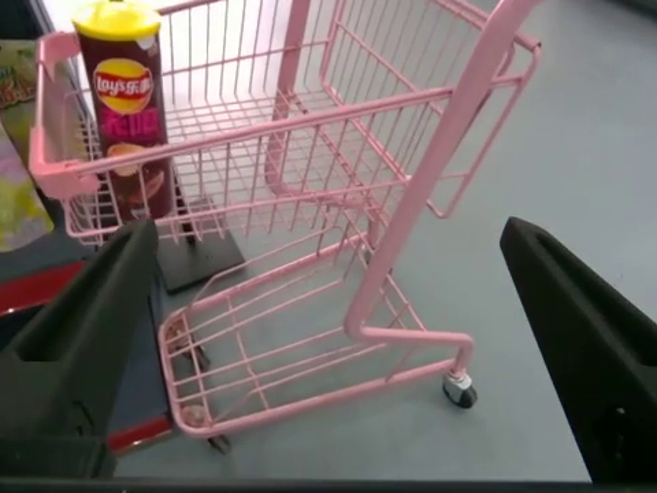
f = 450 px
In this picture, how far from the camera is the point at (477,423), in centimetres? 98.9 cm
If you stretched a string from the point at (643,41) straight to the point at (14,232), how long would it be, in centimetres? 271.8 cm
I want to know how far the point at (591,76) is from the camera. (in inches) 79.6 in
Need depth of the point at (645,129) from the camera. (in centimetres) 176.4 cm
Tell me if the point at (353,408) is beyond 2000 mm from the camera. no
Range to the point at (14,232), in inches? 21.8 in
